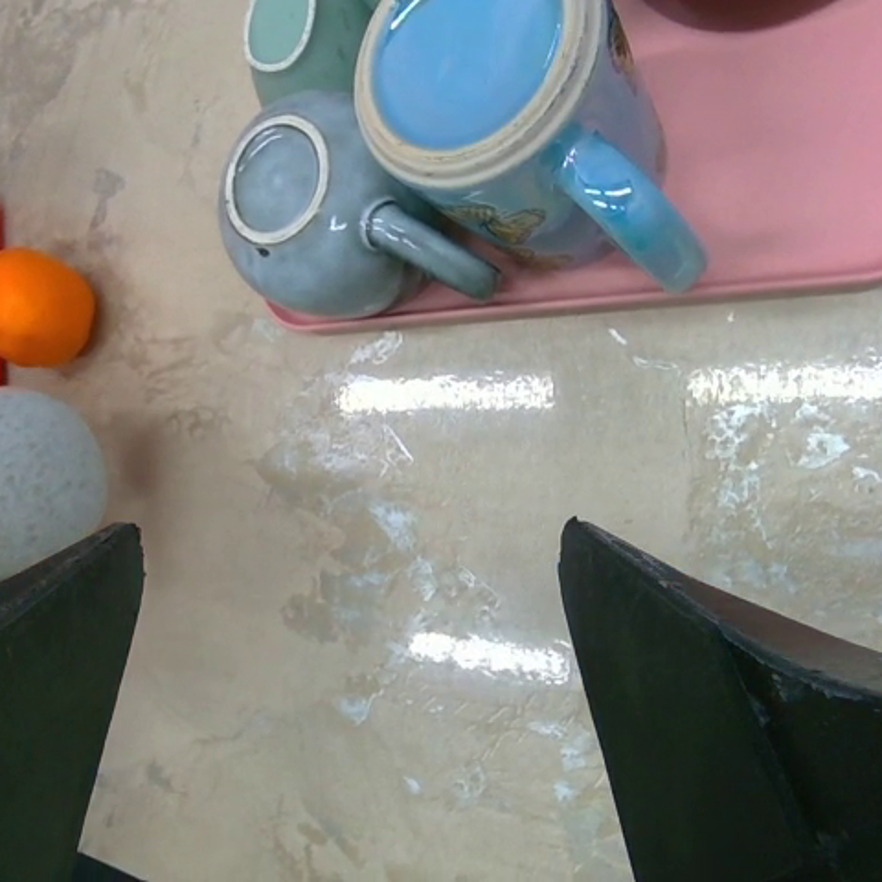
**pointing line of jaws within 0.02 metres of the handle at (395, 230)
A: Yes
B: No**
B: No

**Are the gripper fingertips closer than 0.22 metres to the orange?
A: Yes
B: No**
B: No

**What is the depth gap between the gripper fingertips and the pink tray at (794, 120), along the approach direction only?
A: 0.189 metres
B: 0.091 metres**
A: 0.189 metres

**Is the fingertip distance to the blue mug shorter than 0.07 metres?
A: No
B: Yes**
A: No

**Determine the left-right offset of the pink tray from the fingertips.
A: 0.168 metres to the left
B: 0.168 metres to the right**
B: 0.168 metres to the right

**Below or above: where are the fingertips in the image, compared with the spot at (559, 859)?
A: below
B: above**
B: above

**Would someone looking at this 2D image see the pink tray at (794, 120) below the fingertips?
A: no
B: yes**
A: no

